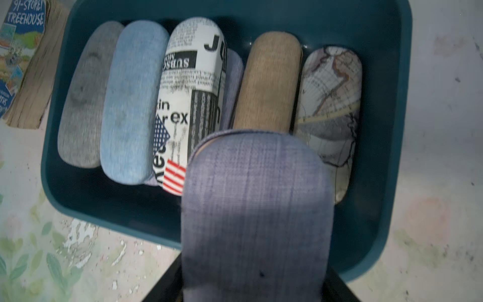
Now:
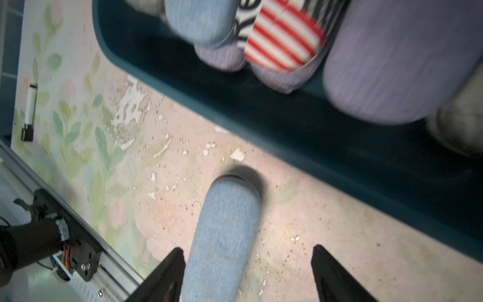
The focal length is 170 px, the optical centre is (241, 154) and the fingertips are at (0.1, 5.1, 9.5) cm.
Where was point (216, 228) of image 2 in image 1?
out of view
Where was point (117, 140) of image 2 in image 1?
[71, 261]
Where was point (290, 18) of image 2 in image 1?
[182, 173]
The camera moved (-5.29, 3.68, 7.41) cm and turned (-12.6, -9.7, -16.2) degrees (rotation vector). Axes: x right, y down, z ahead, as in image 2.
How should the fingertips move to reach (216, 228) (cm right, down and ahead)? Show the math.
Match in image 1: out of view, so can't triangulate
Estimated depth ≈ 17.0 cm
Right of the camera ≈ -2.6 cm
Down from the camera ≈ 6.9 cm
Offset = (right, down, depth) - fingertips = (-2.6, 6.9, 17.0) - (0.1, 5.1, 9.5) = (-2.7, 1.8, 7.5) cm
If I closed now, would that point be between the fingertips? no
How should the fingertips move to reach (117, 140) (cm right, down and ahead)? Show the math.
Match in image 1: (71, 261)
Lens distortion: small, but non-square pixels can throw off triangulation
Estimated depth ≈ 25.8 cm
Right of the camera ≈ -19.0 cm
Down from the camera ≈ -2.0 cm
Offset = (right, down, depth) - fingertips = (-19.0, -2.0, 25.8) - (0.1, 5.1, 9.5) = (-19.1, -7.1, 16.3) cm
If I closed now, would that point be between the fingertips? no
